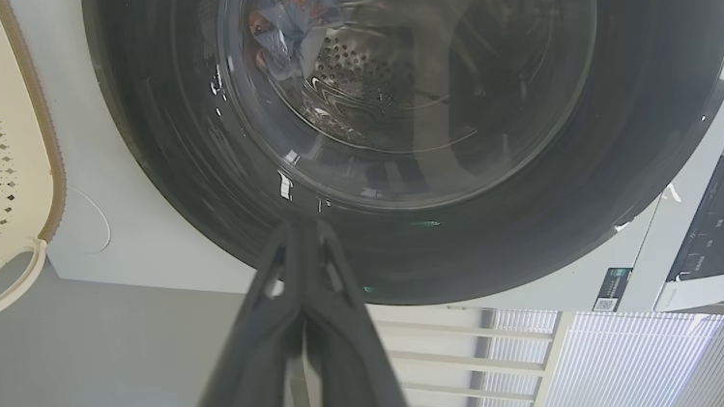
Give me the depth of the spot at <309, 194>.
About 429 millimeters.
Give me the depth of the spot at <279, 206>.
About 424 millimeters.
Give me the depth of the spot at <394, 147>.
About 422 millimeters.
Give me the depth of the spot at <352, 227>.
About 434 millimeters.
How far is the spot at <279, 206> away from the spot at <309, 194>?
Roughly 29 millimeters.
